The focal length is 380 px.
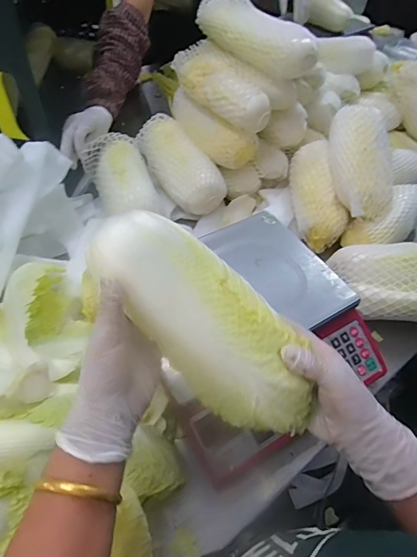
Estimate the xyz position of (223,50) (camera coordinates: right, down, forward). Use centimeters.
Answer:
(2.9, -42.7, 71.6)

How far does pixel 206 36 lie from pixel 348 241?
49.0 cm

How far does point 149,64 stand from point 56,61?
0.29m

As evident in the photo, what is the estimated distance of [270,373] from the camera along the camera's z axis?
310 millimetres

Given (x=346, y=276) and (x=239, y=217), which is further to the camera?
(x=239, y=217)

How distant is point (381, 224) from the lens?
2.292 feet

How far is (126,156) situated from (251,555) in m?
0.64

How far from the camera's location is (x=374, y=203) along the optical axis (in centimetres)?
68.0

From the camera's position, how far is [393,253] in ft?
2.07

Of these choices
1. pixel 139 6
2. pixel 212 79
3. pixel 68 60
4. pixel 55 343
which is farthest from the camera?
pixel 68 60

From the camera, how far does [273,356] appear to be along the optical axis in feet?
1.04

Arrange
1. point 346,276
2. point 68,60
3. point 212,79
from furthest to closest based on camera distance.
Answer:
point 68,60
point 212,79
point 346,276

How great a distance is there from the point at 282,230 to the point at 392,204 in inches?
10.06

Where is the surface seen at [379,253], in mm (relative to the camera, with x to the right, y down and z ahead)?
(281, -41, 628)

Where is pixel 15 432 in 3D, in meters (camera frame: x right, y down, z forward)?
(-0.190, 0.152, 0.377)

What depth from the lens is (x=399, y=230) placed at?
0.71m

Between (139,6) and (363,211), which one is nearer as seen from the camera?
(363,211)

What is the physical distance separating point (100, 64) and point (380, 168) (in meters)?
0.58

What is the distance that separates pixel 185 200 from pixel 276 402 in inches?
19.56

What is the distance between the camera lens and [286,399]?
310mm

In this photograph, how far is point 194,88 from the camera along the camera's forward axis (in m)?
0.71

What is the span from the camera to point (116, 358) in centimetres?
28.9
